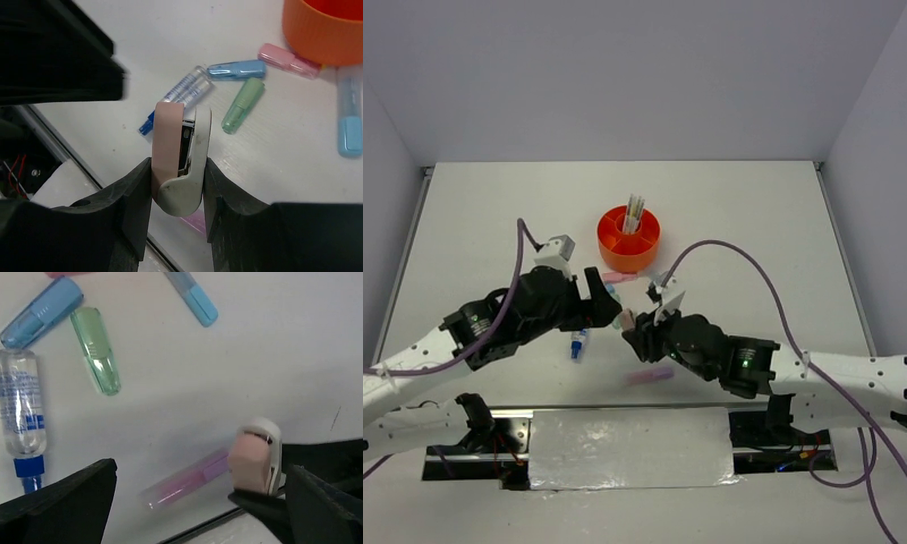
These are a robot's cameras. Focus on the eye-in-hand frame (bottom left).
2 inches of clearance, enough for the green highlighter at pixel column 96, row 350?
yes
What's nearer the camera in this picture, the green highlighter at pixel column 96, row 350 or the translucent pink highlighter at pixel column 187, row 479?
the green highlighter
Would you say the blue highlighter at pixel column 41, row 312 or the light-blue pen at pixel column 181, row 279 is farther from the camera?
the light-blue pen
